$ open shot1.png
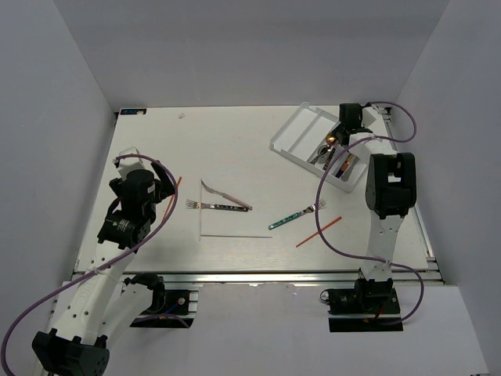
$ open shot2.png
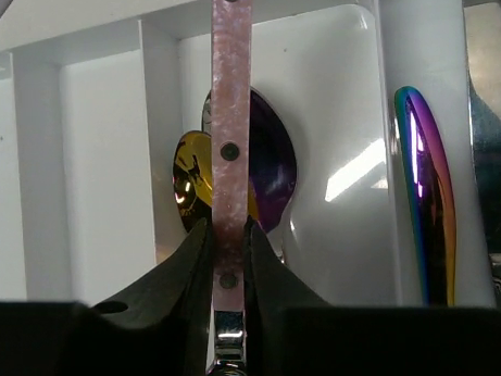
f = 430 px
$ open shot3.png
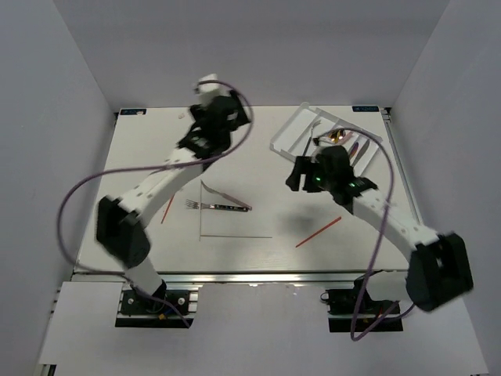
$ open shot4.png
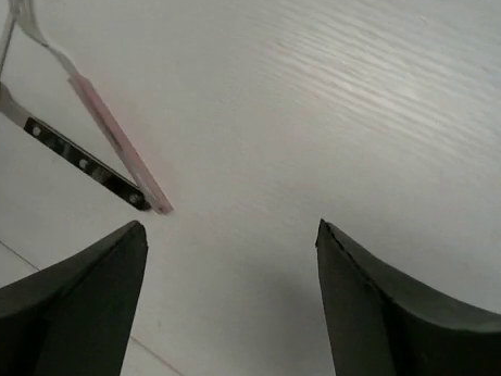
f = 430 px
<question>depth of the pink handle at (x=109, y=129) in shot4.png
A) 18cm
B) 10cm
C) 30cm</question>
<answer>C</answer>
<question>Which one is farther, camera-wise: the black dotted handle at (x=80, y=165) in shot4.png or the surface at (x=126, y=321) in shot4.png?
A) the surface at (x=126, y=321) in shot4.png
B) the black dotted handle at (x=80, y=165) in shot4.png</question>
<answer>B</answer>
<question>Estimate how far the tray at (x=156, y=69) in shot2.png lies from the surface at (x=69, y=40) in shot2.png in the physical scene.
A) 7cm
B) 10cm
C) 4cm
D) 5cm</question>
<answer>D</answer>
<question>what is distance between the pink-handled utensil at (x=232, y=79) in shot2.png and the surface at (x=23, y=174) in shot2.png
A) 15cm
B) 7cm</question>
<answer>A</answer>
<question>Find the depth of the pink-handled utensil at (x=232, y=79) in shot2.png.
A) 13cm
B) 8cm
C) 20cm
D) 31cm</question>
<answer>A</answer>
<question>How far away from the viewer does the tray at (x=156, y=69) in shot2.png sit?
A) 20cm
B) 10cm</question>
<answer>A</answer>
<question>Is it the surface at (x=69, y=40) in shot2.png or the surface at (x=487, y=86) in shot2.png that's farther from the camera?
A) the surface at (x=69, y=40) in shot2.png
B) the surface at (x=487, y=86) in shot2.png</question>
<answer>A</answer>
